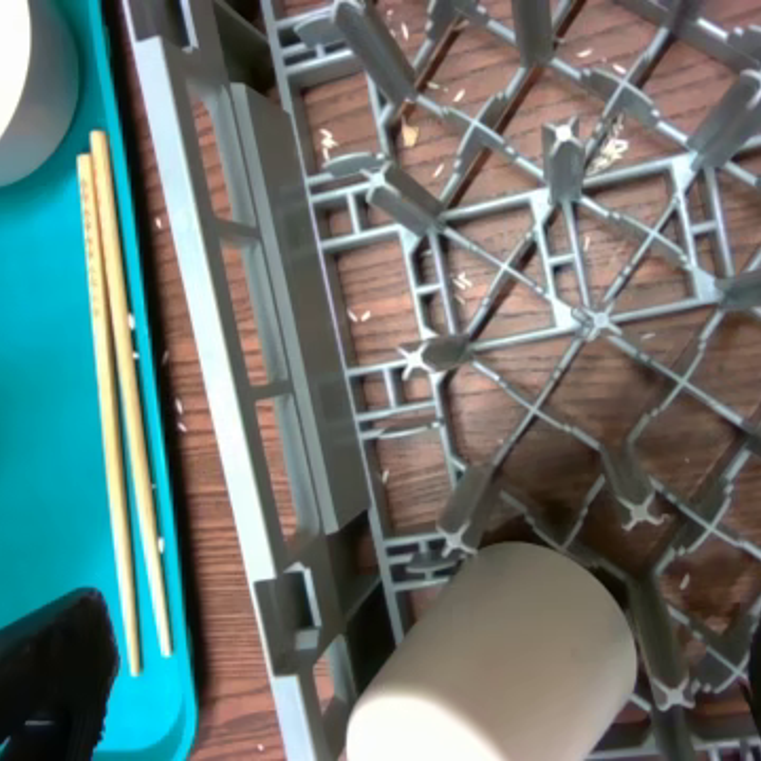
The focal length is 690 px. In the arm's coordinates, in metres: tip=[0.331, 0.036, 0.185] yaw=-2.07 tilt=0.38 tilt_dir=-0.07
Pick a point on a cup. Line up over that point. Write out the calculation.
Cup: pixel (497, 656)
Where the gripper would land: (507, 431)
Gap right in the picture ~ 0.003 m
Gap up in the picture ~ -0.053 m
Picture right, in the arm's axes = (cos(yaw), sin(yaw)) = (cos(-2.07), sin(-2.07)) = (-0.479, -0.878)
Picture up, in the arm's axes = (-sin(yaw), cos(yaw)) = (0.878, -0.479)
Move = gap right * picture right + gap up * picture up = 0.003 * (-0.479, -0.878) + (-0.053) * (0.878, -0.479) = (-0.048, 0.023) m
Target = tip + move = (0.331, 0.036) + (-0.048, 0.023) = (0.283, 0.059) m
Length of the move = sqrt((-0.048)**2 + 0.023**2) = 0.053 m
Lined up already (within 0.02 m)? 0.053 >= 0.02, so no
